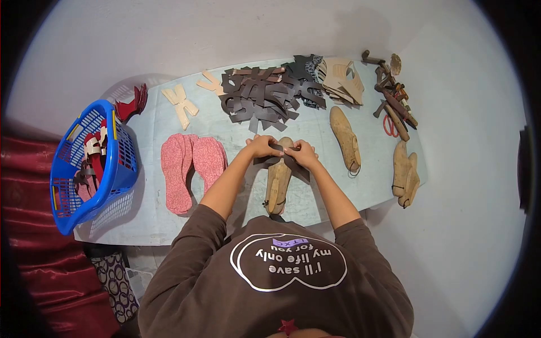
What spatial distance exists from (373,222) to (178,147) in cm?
142.3

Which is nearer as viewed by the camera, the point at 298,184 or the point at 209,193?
the point at 209,193

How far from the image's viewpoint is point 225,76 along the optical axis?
631 millimetres

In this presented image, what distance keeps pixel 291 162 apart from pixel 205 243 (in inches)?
14.32

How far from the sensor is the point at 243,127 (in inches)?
23.80

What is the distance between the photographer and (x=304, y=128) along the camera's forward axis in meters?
0.610

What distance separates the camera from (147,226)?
1.721 ft

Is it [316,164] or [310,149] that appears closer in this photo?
[316,164]

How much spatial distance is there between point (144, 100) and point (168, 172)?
15.28 inches

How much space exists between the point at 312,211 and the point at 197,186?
402 millimetres

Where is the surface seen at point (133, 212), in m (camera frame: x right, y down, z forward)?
(-0.526, 0.172, 0.532)

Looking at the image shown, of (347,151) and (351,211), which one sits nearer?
(351,211)

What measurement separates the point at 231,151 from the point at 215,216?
0.994 feet

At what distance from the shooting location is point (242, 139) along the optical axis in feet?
1.953

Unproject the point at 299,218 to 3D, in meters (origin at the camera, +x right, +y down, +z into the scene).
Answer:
(0.110, 0.162, 0.555)

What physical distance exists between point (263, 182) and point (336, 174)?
263 millimetres

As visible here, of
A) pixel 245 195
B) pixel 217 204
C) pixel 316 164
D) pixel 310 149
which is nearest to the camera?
pixel 217 204

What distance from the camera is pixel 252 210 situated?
562 millimetres

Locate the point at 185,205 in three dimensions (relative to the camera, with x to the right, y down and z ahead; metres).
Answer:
(-0.246, 0.111, 0.489)

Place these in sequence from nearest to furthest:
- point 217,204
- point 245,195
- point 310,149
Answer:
point 217,204
point 310,149
point 245,195

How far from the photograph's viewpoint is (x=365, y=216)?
51.26 inches

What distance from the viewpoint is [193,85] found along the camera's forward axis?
61.5cm

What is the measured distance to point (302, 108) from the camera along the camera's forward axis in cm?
61.9
